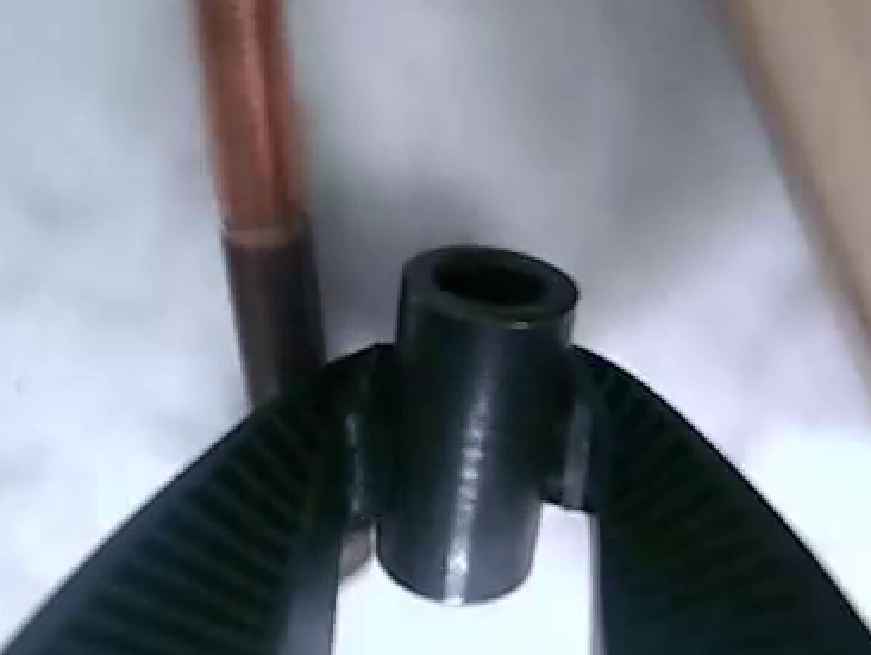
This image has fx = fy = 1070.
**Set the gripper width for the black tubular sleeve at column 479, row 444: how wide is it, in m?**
Roughly 0.019 meters.

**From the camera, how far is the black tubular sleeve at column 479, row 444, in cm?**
It's 11.3 centimeters away.

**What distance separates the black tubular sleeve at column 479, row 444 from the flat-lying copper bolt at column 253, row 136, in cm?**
The distance is about 4.0 centimeters.

